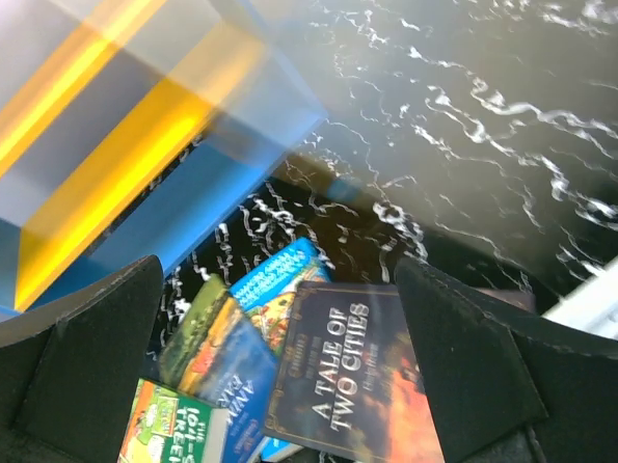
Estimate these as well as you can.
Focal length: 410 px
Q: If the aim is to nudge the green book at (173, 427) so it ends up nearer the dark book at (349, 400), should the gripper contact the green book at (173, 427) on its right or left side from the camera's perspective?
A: Left.
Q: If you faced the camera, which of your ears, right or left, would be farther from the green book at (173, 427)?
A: Left.
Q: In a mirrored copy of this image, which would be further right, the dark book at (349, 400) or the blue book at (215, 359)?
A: The blue book.
